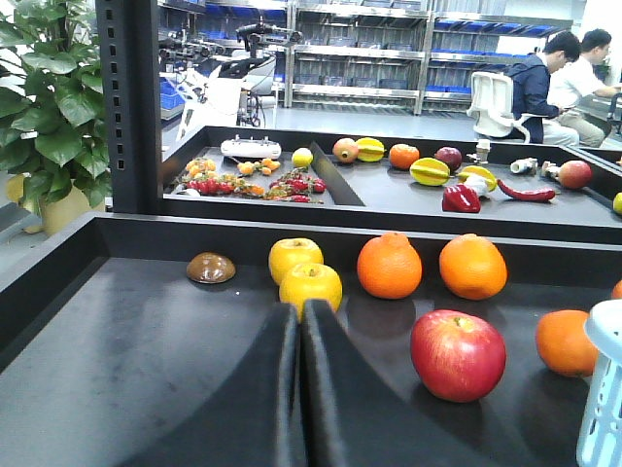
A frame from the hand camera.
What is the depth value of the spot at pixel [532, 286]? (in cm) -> 80.1
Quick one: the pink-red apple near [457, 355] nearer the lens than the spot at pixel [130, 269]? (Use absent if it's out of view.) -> Yep
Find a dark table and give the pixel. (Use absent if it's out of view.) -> [118, 361]
